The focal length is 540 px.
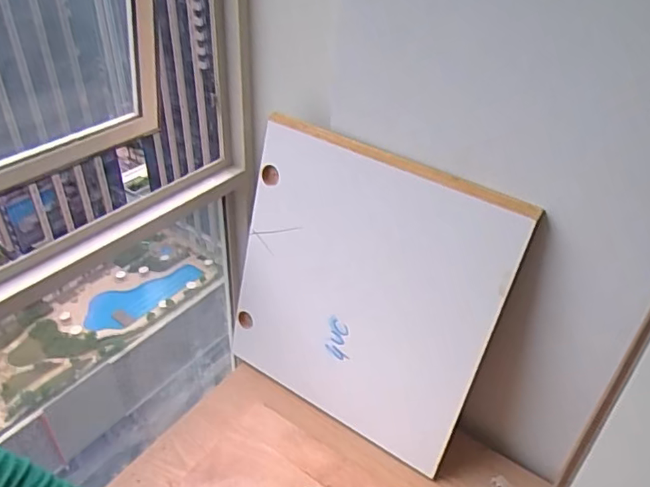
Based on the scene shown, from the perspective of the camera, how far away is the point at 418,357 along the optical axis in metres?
0.81

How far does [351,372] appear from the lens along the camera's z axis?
900 mm

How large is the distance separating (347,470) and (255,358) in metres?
0.27

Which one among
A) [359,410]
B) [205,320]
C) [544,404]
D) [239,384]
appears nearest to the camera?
[544,404]

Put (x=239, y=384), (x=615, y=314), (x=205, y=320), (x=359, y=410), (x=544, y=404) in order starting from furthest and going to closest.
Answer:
(x=205, y=320)
(x=239, y=384)
(x=359, y=410)
(x=544, y=404)
(x=615, y=314)

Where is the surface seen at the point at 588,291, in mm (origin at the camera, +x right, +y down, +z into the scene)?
(354, 64, 724)

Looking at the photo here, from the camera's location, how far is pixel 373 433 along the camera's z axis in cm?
89.7

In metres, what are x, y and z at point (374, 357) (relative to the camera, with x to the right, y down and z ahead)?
(0.079, 0.183, 0.864)

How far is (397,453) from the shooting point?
2.905 ft

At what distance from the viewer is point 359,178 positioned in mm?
798

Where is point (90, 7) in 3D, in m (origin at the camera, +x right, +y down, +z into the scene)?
(-0.393, -0.397, 0.908)

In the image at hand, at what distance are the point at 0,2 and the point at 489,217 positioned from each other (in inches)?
36.81

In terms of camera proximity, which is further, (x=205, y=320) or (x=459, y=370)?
(x=205, y=320)

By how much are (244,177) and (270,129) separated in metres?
0.16

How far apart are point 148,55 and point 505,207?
67.4 centimetres

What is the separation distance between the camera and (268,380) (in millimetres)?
1012

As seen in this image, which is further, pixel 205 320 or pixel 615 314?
pixel 205 320

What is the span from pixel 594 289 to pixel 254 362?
60.3 centimetres

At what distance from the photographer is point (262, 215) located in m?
0.93

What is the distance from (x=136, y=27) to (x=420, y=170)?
0.54 m

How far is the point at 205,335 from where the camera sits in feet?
3.92

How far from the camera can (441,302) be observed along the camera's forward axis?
773 millimetres
